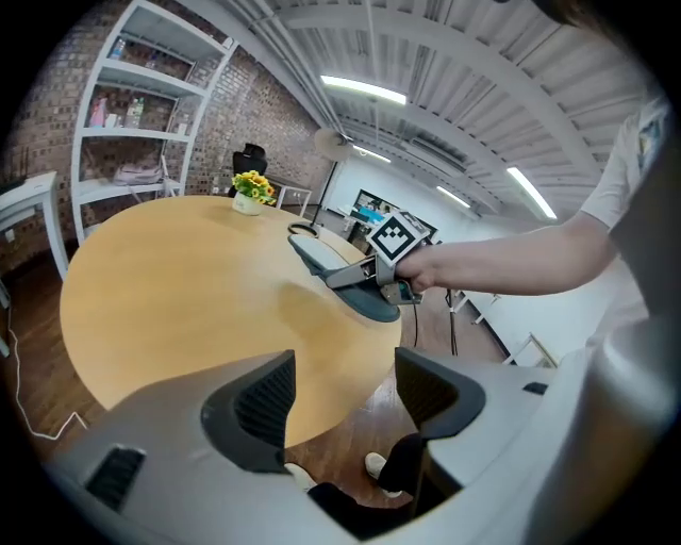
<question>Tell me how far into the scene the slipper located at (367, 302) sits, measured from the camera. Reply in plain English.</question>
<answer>Measured from the camera, the slipper located at (367, 302) is 0.29 m away.</answer>
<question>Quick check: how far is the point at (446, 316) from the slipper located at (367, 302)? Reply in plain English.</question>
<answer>As the crow flies, the point at (446, 316) to the slipper located at (367, 302) is 2.97 m.</answer>
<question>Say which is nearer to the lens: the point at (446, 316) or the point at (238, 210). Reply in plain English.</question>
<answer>Of the point at (446, 316) and the point at (238, 210), nearest the camera position is the point at (238, 210).</answer>
